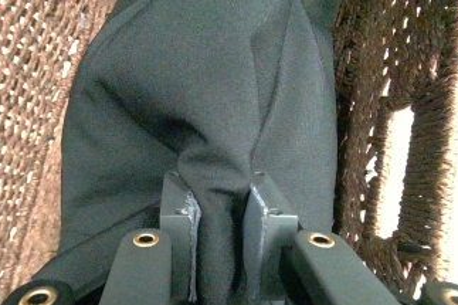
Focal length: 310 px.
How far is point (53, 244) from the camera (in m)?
0.263
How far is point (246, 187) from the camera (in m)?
0.086
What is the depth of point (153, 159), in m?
0.110
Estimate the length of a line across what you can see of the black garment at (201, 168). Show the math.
Real size ≈ 11.9 cm
Edge pixels: (63, 166), (333, 170)
Apparent size = sqrt((333 - 63)^2 + (170 - 166)^2) = 270 px
